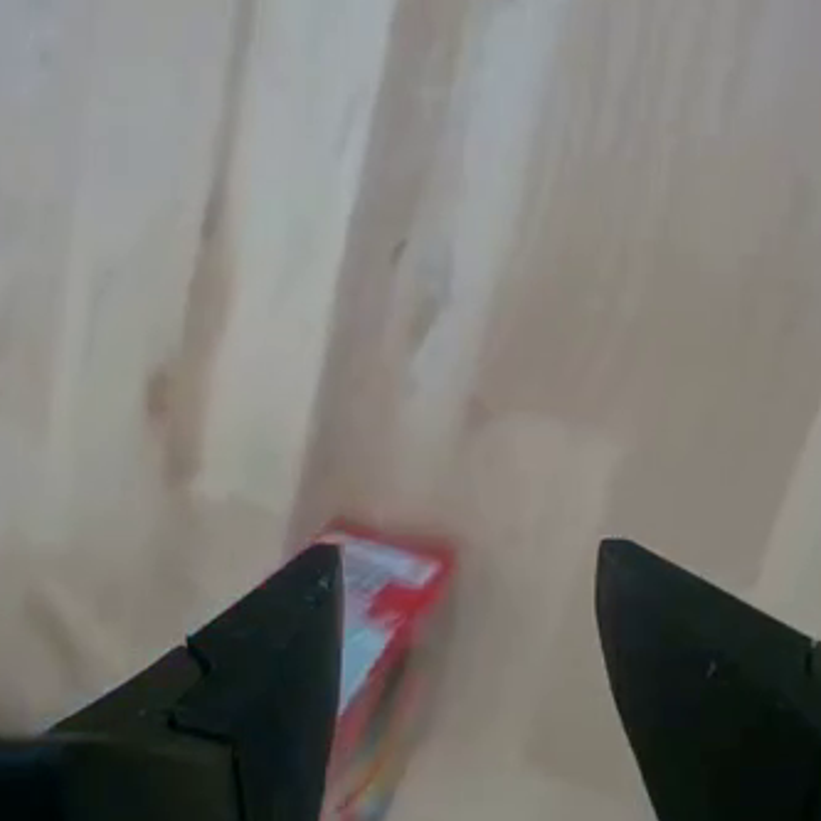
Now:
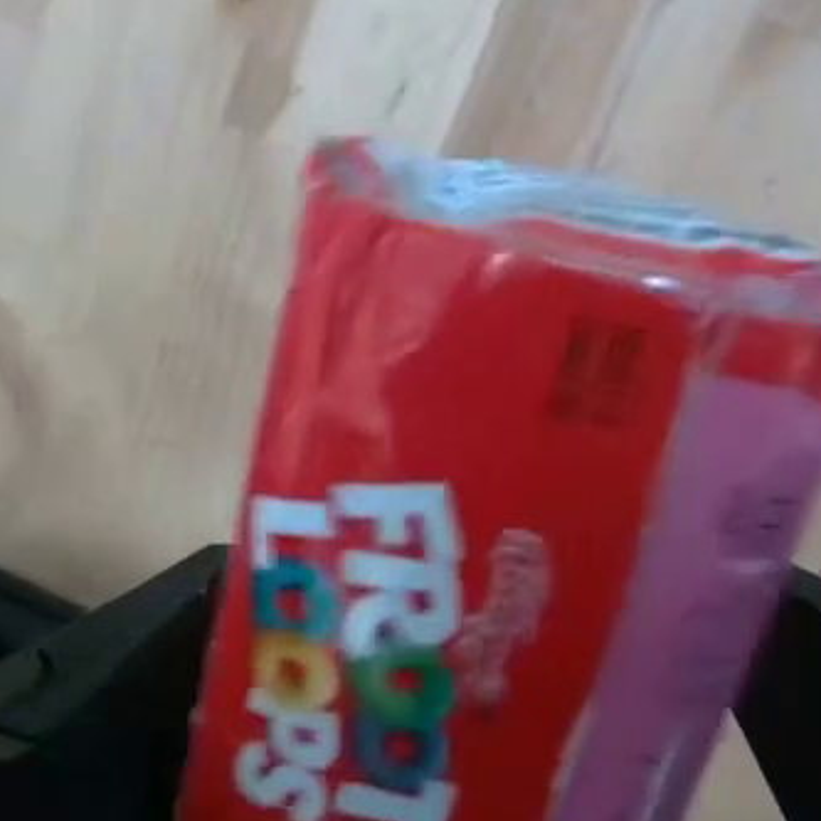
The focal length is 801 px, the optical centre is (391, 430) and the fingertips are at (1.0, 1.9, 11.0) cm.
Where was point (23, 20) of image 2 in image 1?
[35, 429]
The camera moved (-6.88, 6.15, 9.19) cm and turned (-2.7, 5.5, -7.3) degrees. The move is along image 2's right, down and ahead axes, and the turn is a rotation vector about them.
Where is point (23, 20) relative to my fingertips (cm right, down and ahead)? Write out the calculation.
In image 1: (35, 429)
Lens distortion: small
With the camera's turn undone = (35, 429) rotated by (2.7, -5.5, 7.3) degrees = (-57, 338)
Parallax in y = 338 − 20 = 318 px
Pixels from centre = 338 − 430 = -92 px
Depth = (focal length × move down − pixels from centre × move ahead) / parallax = (801 × 6.15 − (-92) × 9.19) / 318 = (4926.15 − (-845.48)) / 318 = 5771.63 / 318 = 18.1 cm
Right of the camera ≈ -8.5 cm
Down from the camera ≈ -9.3 cm
Offset = (right, down, depth) − fingertips = (-8.5, -9.3, 18.1) − (1.0, 1.9, 11.0) = (-9.5, -11.2, 7.1) cm
Would the fingertips close on that exact spot? no
